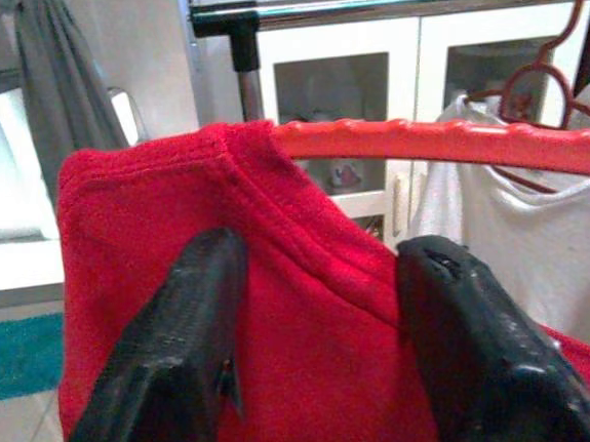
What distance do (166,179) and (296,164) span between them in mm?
30

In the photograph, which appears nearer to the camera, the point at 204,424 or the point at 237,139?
the point at 204,424

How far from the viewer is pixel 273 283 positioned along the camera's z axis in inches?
3.91

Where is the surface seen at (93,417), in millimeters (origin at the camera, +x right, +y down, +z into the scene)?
(-27, 27, 56)

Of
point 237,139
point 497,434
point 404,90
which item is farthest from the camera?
point 404,90

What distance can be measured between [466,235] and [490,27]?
57.3cm

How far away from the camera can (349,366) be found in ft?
0.328

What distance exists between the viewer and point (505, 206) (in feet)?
1.407

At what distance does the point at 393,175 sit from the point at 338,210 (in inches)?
33.89

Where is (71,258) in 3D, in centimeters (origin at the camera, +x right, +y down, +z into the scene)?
(-5.7, 1.0, 10.6)

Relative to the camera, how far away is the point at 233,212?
9.6 cm

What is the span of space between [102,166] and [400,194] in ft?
2.883

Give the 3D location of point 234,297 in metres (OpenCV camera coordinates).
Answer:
(-0.014, 0.017, 0.094)

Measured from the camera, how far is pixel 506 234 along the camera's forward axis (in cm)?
43.9

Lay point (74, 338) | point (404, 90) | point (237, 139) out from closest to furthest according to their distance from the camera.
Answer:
1. point (237, 139)
2. point (74, 338)
3. point (404, 90)

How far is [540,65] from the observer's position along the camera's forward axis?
37.7 centimetres

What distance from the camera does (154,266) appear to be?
104 mm

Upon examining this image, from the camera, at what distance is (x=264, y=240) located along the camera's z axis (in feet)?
0.316

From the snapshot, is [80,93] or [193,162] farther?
[80,93]

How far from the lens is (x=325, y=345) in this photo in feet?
0.328

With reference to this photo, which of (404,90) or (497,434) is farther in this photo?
(404,90)

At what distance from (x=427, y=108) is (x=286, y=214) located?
0.892m

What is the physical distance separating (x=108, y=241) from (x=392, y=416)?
0.264 feet
